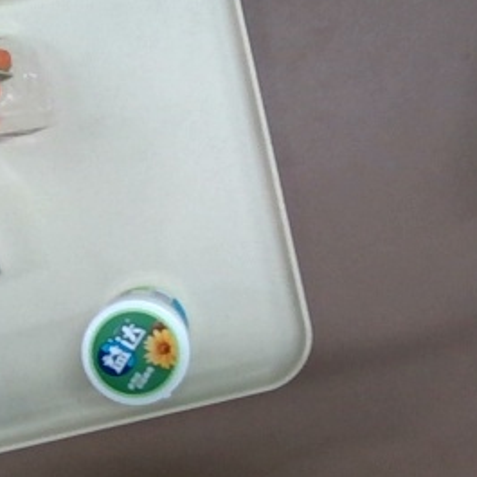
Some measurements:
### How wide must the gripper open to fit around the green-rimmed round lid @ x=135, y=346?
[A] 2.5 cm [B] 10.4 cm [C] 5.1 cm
C

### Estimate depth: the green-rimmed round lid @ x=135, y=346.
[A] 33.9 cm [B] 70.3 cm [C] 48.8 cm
A

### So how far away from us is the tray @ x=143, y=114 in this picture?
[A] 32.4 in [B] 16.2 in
B

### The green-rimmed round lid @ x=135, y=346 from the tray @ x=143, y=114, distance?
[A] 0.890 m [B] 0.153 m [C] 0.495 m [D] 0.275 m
B

